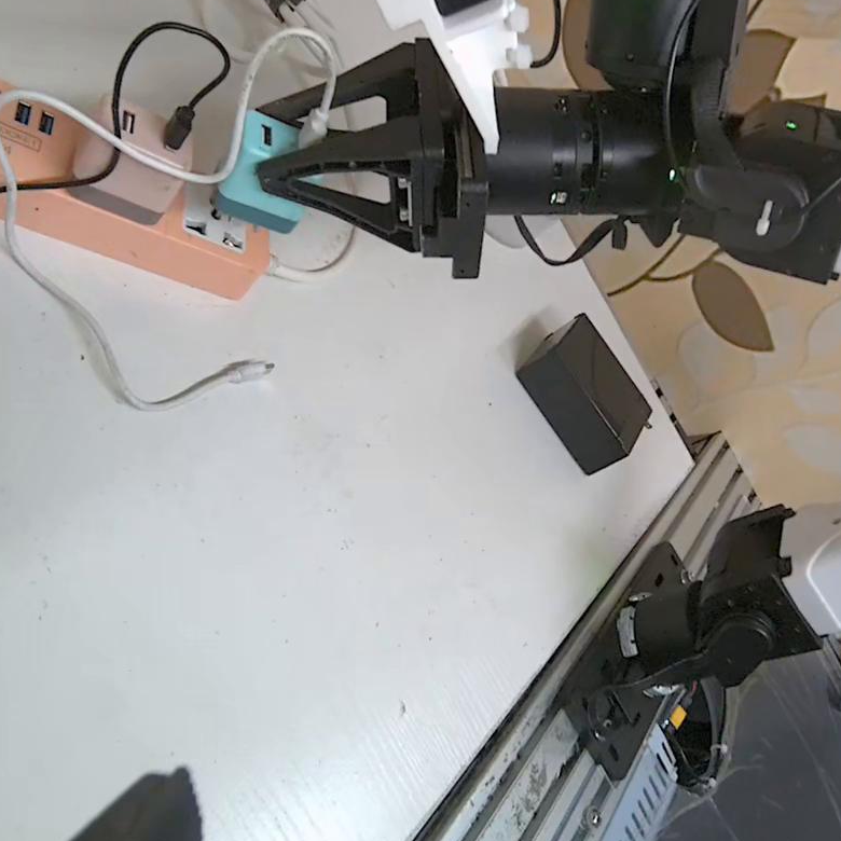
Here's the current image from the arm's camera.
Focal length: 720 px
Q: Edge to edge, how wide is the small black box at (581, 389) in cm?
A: Looks like 10 centimetres.
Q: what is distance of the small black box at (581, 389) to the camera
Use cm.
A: It's roughly 55 centimetres from the lens.
